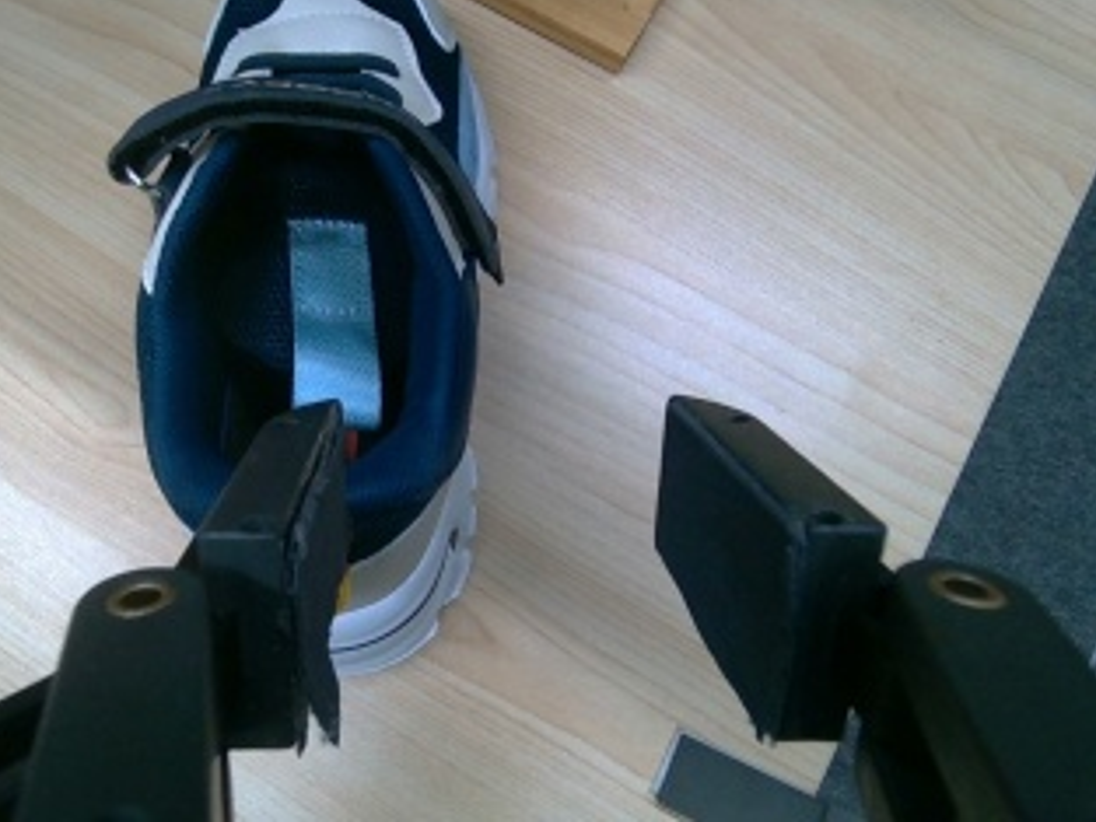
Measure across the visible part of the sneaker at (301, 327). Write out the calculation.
True span ≈ 7.2 cm
Endpoints: (137, 340), (476, 314)
Span in pixels = √((476 - 137)² + (340 - 314)²) = 340 px
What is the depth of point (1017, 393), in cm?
90.4
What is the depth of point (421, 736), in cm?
21.8
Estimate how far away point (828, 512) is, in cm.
7.3
